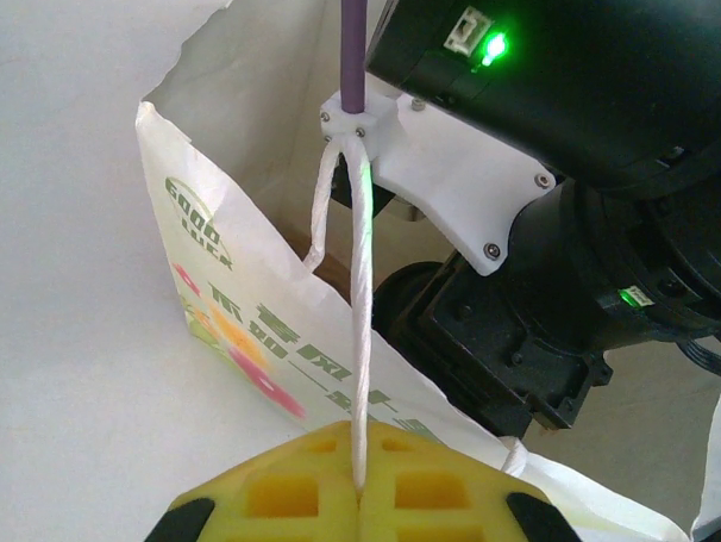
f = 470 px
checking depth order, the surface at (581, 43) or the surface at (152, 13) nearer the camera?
surface at (581, 43)
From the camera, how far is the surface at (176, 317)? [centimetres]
37.0
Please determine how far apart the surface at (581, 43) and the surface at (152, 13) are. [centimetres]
53.5
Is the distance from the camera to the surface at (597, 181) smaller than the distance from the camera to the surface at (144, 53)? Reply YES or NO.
YES
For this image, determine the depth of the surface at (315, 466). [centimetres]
7.3
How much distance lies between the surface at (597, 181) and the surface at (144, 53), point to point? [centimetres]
49.2
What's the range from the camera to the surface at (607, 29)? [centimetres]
7.1
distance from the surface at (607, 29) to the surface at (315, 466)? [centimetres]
8.0
